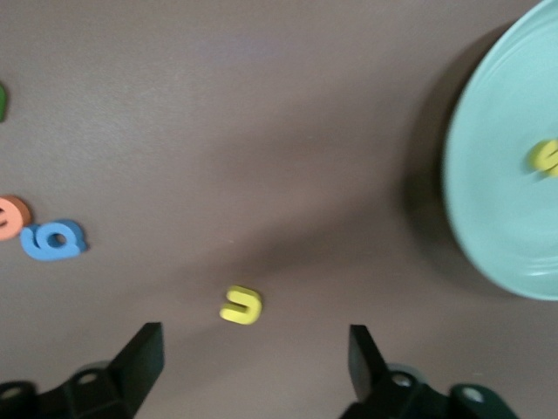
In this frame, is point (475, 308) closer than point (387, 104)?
No

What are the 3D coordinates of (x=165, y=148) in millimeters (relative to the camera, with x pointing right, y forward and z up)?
(-73, 211, 39)

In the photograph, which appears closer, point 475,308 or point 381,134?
point 381,134

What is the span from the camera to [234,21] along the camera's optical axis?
19.7cm

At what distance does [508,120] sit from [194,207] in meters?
0.213

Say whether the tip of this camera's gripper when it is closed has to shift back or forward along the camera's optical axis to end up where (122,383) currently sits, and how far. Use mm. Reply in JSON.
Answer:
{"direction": "back", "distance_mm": 50}

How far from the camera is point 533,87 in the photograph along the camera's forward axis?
0.214m

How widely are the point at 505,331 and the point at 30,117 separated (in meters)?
0.368

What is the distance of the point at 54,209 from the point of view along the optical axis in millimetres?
214

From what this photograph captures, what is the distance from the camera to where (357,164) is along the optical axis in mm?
223

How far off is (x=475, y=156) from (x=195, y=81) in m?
0.185

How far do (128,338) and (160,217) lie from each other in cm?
9.4

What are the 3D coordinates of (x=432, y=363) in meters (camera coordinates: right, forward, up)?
(0.121, 0.267, -0.122)

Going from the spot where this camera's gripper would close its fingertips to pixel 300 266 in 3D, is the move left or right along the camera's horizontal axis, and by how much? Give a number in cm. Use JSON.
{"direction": "right", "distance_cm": 2.4}

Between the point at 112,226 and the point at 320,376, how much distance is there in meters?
0.189

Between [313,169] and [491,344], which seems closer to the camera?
[313,169]

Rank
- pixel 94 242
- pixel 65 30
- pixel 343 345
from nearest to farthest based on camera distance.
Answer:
pixel 65 30 < pixel 94 242 < pixel 343 345

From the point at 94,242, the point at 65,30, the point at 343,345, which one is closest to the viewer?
the point at 65,30

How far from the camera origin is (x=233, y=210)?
224 millimetres

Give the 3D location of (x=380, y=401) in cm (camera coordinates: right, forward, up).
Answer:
(2.8, 9.5, -5.4)

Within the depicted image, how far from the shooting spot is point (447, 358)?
0.267 metres

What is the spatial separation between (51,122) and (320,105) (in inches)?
6.46

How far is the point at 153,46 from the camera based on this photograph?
19.7cm

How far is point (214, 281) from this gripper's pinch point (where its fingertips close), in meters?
0.080

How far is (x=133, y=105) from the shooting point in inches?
8.01

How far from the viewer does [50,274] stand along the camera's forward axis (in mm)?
224

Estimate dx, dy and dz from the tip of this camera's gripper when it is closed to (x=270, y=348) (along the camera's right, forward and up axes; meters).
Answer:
(0.003, 0.088, -0.043)
